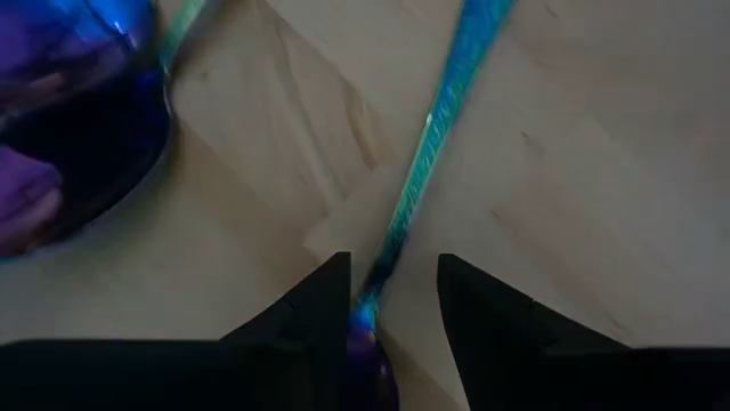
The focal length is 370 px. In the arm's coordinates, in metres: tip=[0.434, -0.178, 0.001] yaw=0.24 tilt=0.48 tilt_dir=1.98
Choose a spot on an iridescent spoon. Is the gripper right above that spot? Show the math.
Iridescent spoon: at (371, 392)
Spot straight below the gripper: (401, 273)
Gap right in the picture ~ -0.009 m
Gap up in the picture ~ -0.034 m
Picture right, in the arm's axes = (cos(yaw), sin(yaw)) = (cos(0.24), sin(0.24)) = (0.971, 0.238)
Picture up, in the arm's axes = (-sin(yaw), cos(yaw)) = (-0.238, 0.971)
Move = gap right * picture right + gap up * picture up = -0.009 * (0.971, 0.238) + (-0.034) * (-0.238, 0.971) = (-0.001, -0.035) m
Goal = tip + move = (0.434, -0.178) + (-0.001, -0.035) = (0.433, -0.213) m
Distance to move = sqrt((-0.001)**2 + (-0.035)**2) = 0.035 m
Lined up (within 0.02 m)? 0.035 >= 0.02, so no
